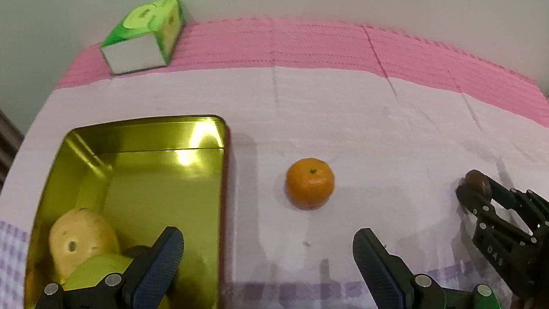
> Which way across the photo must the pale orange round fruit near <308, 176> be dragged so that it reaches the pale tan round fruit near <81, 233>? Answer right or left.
left
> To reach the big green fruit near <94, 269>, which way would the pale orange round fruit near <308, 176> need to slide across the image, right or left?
left
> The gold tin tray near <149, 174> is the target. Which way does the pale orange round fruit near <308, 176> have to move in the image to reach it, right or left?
left
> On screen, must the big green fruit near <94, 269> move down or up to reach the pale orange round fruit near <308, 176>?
up
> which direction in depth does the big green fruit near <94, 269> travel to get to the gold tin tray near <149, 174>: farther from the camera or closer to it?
farther
